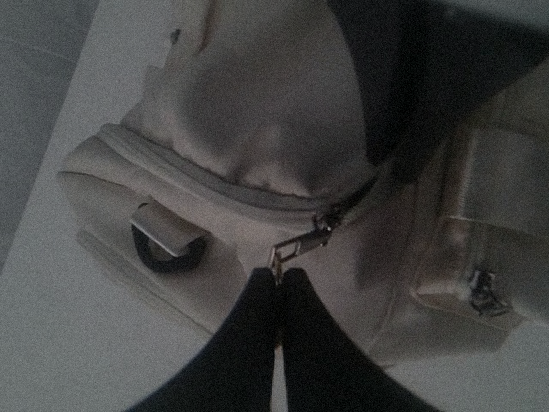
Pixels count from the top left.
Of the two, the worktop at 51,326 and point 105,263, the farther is the worktop at 51,326.
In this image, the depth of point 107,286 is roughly 516 mm.
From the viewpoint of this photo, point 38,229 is 622 mm away.
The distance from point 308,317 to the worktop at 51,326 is 590 mm.
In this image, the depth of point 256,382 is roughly 67 mm.
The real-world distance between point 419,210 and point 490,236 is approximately 26 mm.
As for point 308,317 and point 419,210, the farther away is point 419,210.
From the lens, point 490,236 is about 153 mm away.
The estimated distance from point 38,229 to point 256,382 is 651 mm.
